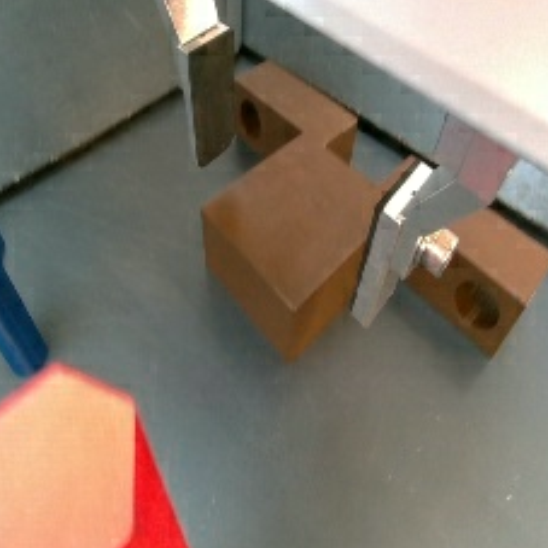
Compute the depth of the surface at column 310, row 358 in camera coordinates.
16.8 cm.
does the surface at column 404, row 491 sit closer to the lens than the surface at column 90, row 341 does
Yes.
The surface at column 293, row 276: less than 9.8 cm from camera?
No.
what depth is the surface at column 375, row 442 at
15.0 cm.
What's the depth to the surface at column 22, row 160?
21.4 cm.
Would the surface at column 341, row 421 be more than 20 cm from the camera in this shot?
No.
